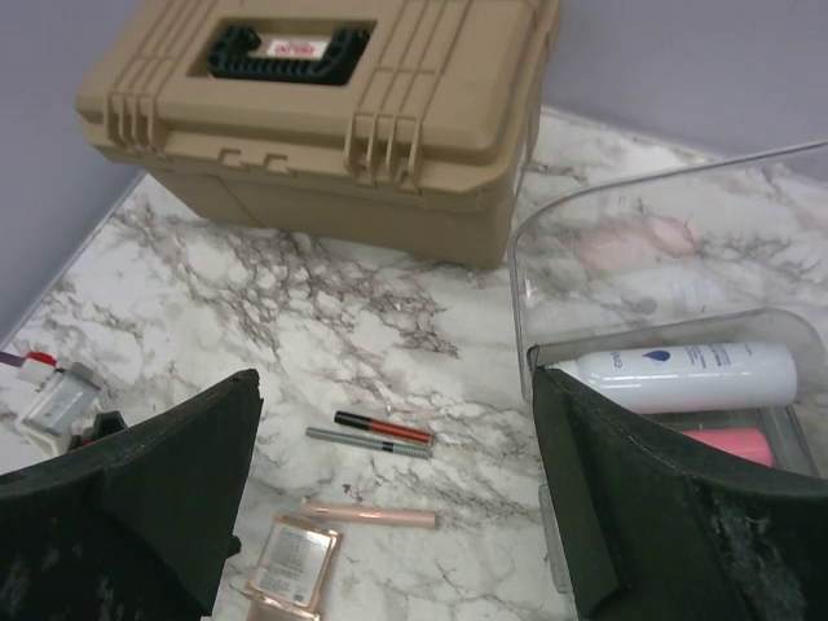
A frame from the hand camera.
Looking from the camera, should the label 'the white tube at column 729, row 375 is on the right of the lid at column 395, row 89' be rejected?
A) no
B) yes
A)
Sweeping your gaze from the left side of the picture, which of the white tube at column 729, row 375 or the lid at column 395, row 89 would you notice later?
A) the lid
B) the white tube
B)
